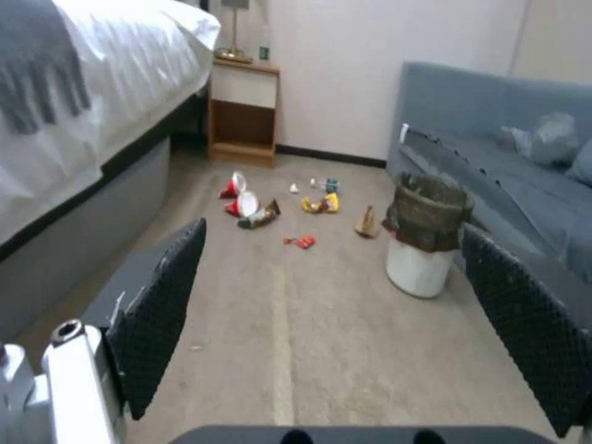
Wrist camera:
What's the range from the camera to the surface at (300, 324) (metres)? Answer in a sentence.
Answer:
It's 0.814 m away.
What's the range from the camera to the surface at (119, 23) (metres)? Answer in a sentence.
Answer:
It's 0.814 m away.
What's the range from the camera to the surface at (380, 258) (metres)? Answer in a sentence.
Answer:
It's 1.160 m away.
